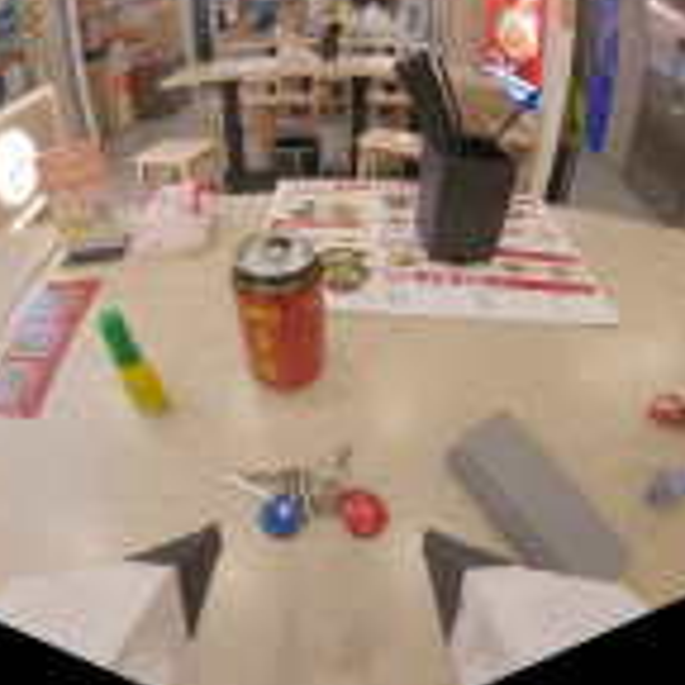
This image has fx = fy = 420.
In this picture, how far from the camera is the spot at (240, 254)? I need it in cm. 26.3 centimeters
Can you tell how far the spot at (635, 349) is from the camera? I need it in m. 0.372 meters
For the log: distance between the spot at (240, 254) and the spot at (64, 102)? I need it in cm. 266.5 centimeters
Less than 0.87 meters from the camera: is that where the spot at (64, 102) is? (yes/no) no
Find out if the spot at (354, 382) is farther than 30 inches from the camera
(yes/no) no
